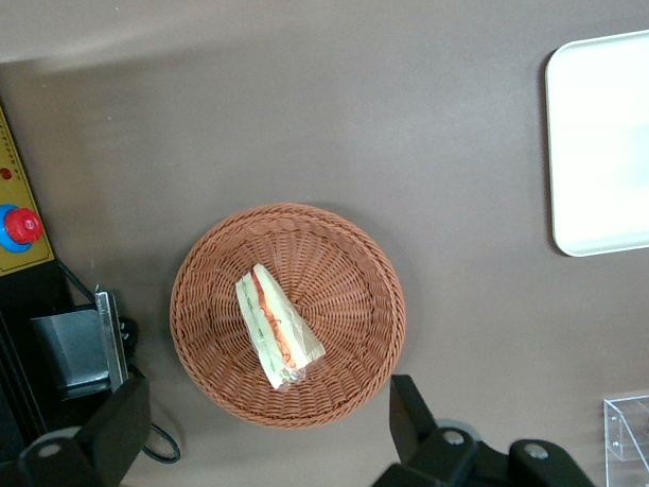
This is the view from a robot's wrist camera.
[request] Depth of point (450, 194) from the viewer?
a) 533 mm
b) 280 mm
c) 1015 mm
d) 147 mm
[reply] a
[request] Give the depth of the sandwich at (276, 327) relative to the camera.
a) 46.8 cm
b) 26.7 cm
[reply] a
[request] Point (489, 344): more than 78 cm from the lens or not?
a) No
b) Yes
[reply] a
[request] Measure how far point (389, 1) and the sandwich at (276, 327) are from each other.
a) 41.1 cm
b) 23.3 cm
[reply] a
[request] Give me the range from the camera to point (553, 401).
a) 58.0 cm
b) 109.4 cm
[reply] a
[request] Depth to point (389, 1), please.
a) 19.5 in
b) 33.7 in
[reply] a
